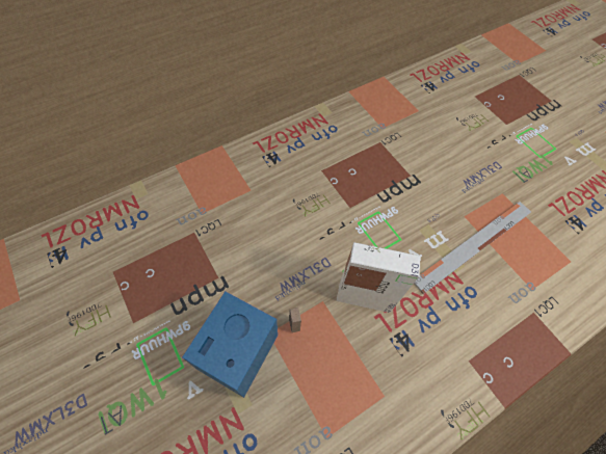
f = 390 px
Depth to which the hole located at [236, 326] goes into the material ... 0.2 inches
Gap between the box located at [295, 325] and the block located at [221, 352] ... 0.7 inches
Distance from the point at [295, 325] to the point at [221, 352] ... 3.8 inches
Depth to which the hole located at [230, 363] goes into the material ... 0.4 inches
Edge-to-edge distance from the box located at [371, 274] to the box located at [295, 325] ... 2.2 inches
